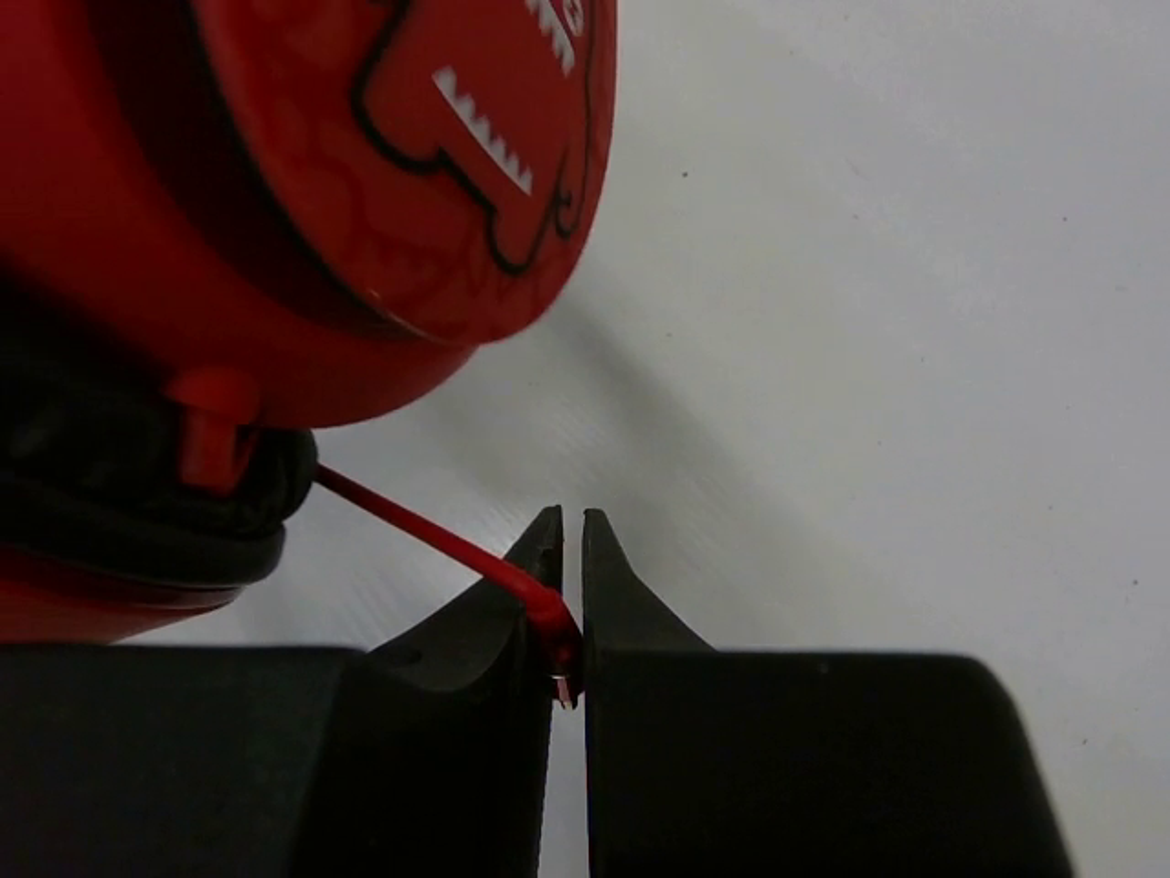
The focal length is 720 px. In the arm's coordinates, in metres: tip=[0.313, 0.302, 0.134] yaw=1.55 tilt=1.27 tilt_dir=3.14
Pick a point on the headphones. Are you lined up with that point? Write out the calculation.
Headphones: pixel (222, 214)
Spot straight below the gripper: (604, 617)
Gap right in the picture ≈ -0.025 m
Gap up in the picture ≈ 0.004 m
Picture right, in the arm's axes = (cos(yaw), sin(yaw)) = (cos(1.55), sin(1.55)) = (0.021, 1.000)
Picture up, in the arm's axes = (-sin(yaw), cos(yaw)) = (-1.000, 0.021)
Move = gap right × picture right + gap up × picture up = -0.025 × (0.021, 1.000) + 0.004 × (-1.000, 0.021) = (-0.005, -0.025) m
Target = tip + move = (0.313, 0.302) + (-0.005, -0.025) = (0.308, 0.277) m
Distance to move = √((-0.005)² + (-0.025)²) = 0.025 m
Lined up (within 0.02 m)? 0.025 ≥ 0.02, so no
